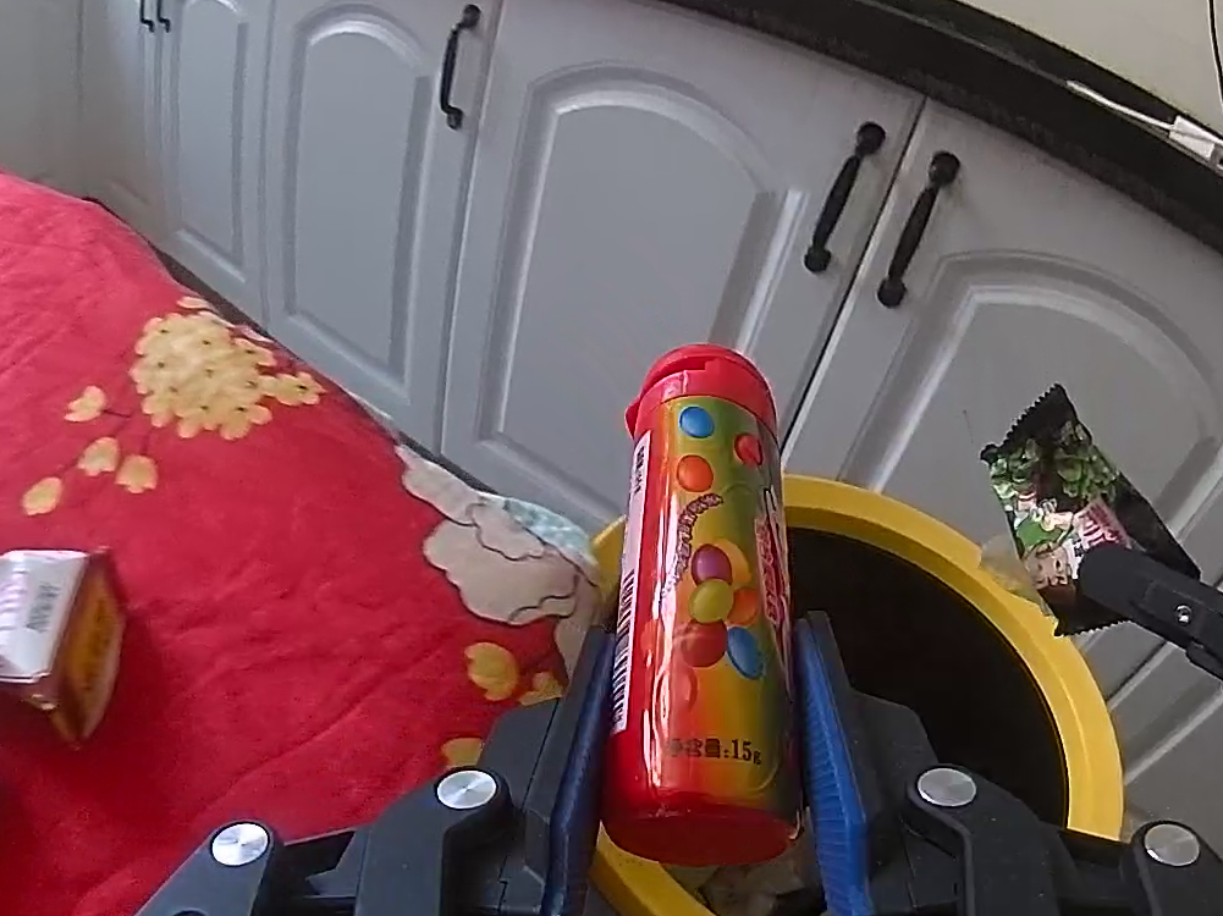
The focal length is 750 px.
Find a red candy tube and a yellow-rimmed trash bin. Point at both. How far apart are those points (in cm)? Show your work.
Red candy tube: pixel (700, 782), depth ~ 9.0 cm
Yellow-rimmed trash bin: pixel (931, 633), depth ~ 40.6 cm
Offset across the image ~ 14.2 cm
Depth offset = 40.6 - 9.0 = 31.6 cm
Distance = sqrt(offset across the image**2 + depth offset**2) = sqrt(14.2**2 + 31.6**2) = 34.6 cm
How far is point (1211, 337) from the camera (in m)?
0.443
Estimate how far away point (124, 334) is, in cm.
24.6
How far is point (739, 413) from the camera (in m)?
0.134
